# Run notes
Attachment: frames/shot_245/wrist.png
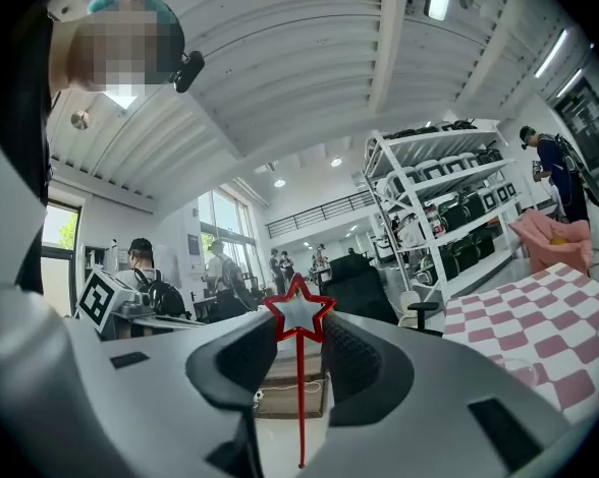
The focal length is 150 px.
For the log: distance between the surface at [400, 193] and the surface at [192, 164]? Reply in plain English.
Straight-line distance, the surface at [400, 193] to the surface at [192, 164]: 262 centimeters.
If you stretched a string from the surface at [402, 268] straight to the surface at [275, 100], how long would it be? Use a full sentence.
The straight-line distance between the surface at [402, 268] and the surface at [275, 100] is 229 centimeters.
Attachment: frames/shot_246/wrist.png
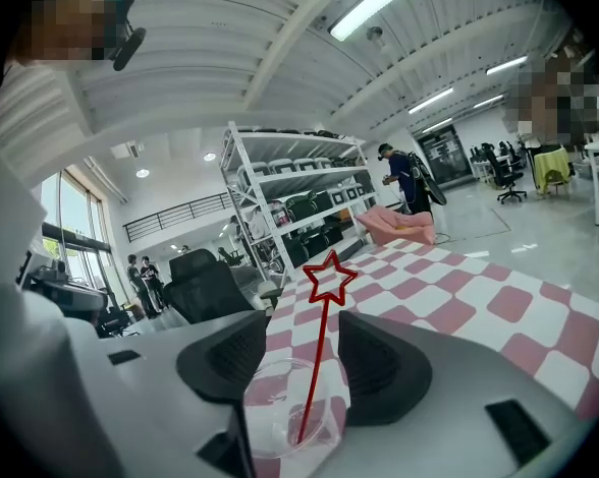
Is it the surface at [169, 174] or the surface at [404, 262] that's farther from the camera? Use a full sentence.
Of the surface at [169, 174] and the surface at [404, 262], the more remote from the camera is the surface at [169, 174].
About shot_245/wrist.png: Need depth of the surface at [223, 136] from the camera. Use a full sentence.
The surface at [223, 136] lies at roughly 147 centimeters from the camera.
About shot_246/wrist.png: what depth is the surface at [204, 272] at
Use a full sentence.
The z-distance from the camera to the surface at [204, 272] is 101 centimeters.
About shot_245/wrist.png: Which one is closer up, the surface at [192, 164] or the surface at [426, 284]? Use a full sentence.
In the depth comparison of the surface at [192, 164] and the surface at [426, 284], the closer one is the surface at [426, 284].
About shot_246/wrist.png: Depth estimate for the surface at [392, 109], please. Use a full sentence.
The depth of the surface at [392, 109] is 281 centimeters.
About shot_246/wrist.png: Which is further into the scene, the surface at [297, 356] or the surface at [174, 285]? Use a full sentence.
Of the surface at [297, 356] and the surface at [174, 285], the camera is farther from the surface at [174, 285].
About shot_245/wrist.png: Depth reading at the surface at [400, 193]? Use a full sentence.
The z-distance from the camera to the surface at [400, 193] is 113 centimeters.
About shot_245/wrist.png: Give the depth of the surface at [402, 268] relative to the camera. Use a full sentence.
The estimated depth of the surface at [402, 268] from the camera is 138 centimeters.
